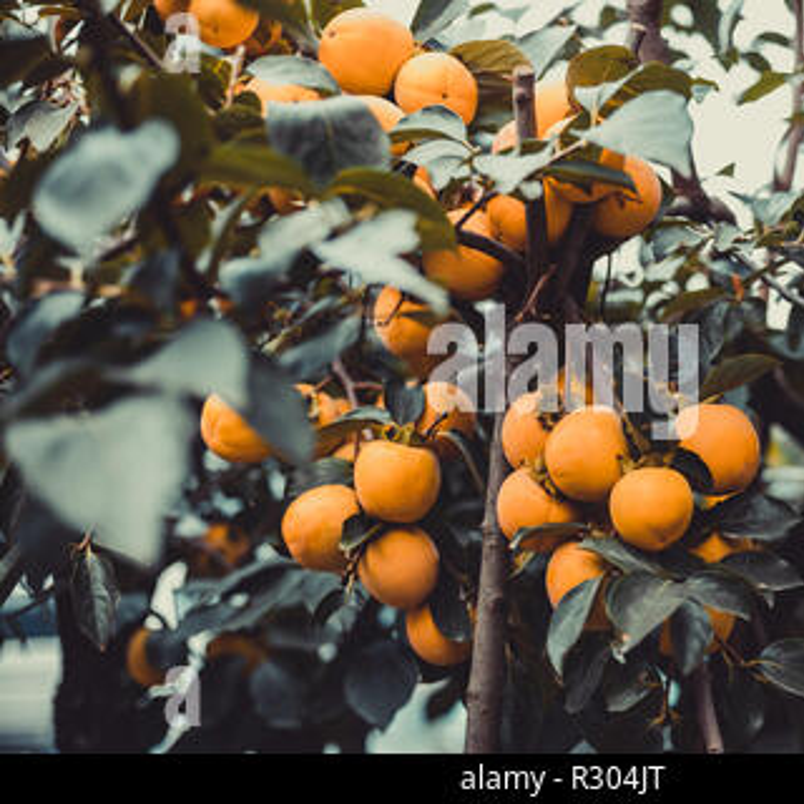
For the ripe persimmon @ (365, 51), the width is 70 mm.
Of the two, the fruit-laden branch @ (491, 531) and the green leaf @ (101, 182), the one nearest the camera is the green leaf.
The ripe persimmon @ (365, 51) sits 1083 mm from the camera.
